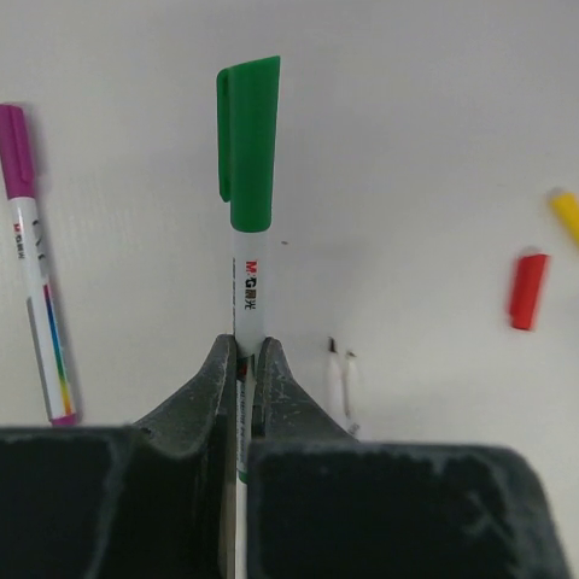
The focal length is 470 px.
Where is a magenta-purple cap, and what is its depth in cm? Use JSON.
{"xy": [7, 115], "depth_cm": 19.4}
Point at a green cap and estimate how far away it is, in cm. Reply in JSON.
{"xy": [246, 87], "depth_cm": 10.4}
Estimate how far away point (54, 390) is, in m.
0.192
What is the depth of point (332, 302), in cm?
22.9
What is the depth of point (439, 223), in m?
0.245
